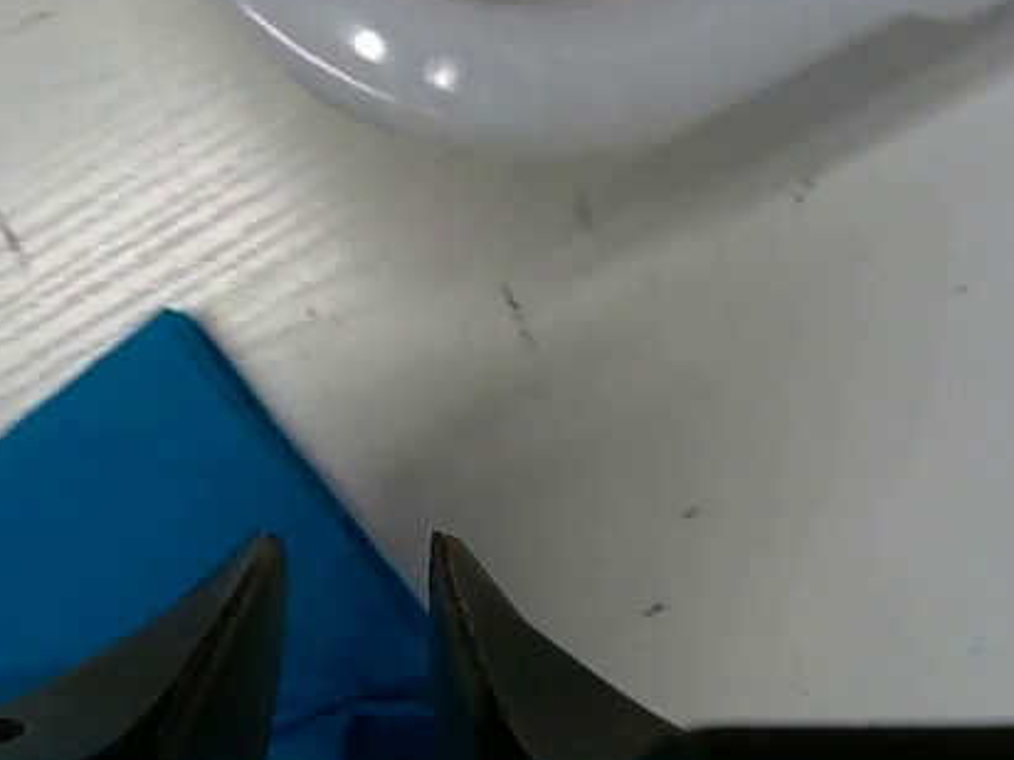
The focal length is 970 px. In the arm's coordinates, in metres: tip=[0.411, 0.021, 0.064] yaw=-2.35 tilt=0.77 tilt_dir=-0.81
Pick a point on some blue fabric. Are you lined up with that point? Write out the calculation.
Blue fabric: at (112, 499)
Where the gripper would land, going straight down: (357, 505)
Offset right in the image ≈ -0.050 m
Offset up in the image ≈ 0.001 m
Image right, in the arm's axes = (cos(yaw), sin(yaw)) = (cos(-2.35), sin(-2.35)) = (-0.703, -0.711)
Image up, in the arm's axes = (-sin(yaw), cos(yaw)) = (0.711, -0.703)
Move = offset right * image right + offset up * image up = -0.050 * (-0.703, -0.711) + 0.001 * (0.711, -0.703) = (0.036, 0.035) m
Goal = tip + move = (0.411, 0.021) + (0.036, 0.035) = (0.447, 0.056) m
Length of the move = sqrt(0.036^2 + 0.035^2) = 0.050 m
Lined up (within 0.02 m)? 0.050 >= 0.02, so no
